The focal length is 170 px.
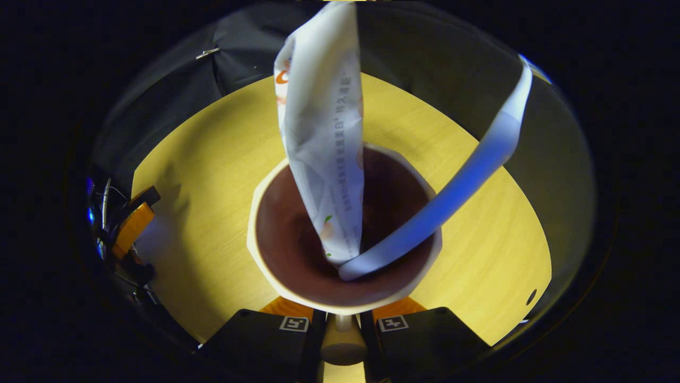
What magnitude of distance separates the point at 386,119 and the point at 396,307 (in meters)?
0.292

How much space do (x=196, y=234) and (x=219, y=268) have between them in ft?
0.235

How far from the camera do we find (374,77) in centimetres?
33.4

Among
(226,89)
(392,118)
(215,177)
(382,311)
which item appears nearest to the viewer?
(382,311)

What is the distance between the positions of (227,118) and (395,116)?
0.353 m

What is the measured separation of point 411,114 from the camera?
26.9 centimetres

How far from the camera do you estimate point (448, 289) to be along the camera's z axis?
14.8 cm

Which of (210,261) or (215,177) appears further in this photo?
(215,177)

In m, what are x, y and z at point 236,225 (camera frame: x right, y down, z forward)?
(-0.132, 0.042, 0.187)

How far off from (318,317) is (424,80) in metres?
0.417

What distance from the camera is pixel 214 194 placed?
20.5cm

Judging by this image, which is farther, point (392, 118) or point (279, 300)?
point (392, 118)

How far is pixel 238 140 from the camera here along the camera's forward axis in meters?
0.248

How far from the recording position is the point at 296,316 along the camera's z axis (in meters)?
0.071

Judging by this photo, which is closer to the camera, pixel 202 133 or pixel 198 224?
pixel 198 224

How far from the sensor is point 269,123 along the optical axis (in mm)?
262

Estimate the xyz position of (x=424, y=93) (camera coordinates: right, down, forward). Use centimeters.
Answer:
(18.1, -25.1, 26.8)

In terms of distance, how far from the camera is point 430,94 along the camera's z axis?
0.844ft

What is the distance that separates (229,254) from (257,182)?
4.57 inches

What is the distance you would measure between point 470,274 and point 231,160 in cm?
39.9

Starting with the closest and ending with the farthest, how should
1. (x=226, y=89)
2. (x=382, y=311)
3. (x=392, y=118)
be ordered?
(x=382, y=311)
(x=392, y=118)
(x=226, y=89)

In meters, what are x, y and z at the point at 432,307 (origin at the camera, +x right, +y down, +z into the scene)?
(0.111, 0.151, 0.140)

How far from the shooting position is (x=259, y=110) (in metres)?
0.282
